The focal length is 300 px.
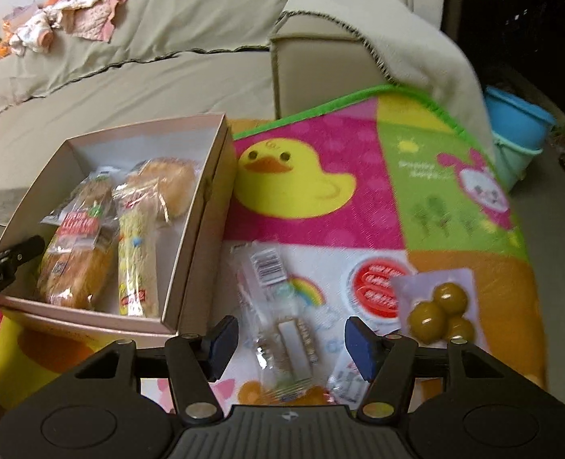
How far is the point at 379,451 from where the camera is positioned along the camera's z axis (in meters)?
0.04

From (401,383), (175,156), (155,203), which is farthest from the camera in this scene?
(175,156)

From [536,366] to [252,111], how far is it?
56.2 cm

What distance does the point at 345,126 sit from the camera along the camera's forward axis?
35.0cm

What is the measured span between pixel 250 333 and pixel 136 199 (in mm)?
143

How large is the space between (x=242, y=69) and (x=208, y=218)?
61.0cm

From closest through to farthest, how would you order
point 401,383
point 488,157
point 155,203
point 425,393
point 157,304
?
point 401,383, point 425,393, point 157,304, point 155,203, point 488,157

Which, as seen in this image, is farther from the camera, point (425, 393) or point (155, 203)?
point (155, 203)

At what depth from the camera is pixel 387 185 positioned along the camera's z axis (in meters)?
0.29

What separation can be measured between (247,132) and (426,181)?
0.21 m

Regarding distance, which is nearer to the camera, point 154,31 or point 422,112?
point 422,112

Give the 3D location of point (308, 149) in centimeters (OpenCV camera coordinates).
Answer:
(2.8, -9.0, 32.7)

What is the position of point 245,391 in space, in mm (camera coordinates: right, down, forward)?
(-24, 103, 172)

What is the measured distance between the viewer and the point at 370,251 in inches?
9.33

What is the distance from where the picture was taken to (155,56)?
0.84 m

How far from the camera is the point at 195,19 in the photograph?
75.8cm

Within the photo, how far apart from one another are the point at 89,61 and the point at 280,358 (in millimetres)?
1224

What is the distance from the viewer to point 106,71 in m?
0.83

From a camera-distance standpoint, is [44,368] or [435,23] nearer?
[44,368]

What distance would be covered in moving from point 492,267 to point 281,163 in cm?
23.2

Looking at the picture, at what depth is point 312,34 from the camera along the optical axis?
294 millimetres

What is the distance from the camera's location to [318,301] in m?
0.21

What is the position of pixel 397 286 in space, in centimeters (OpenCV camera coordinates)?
(7.9, 3.9, 19.5)
